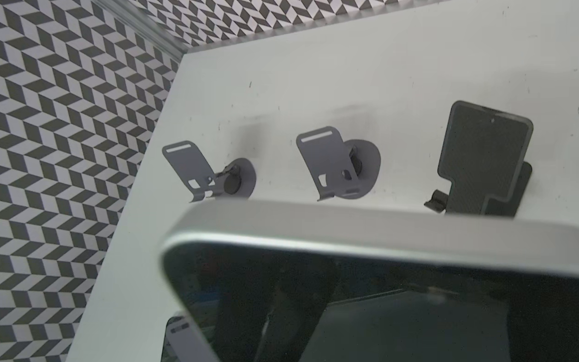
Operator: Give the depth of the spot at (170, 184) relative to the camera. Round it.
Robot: 64 cm
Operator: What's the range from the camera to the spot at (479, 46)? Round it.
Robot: 37 cm
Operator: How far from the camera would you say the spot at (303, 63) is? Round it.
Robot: 54 cm
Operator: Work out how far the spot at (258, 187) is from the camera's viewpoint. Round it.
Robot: 51 cm
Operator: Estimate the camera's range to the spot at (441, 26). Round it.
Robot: 41 cm
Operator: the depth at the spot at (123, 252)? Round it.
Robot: 65 cm
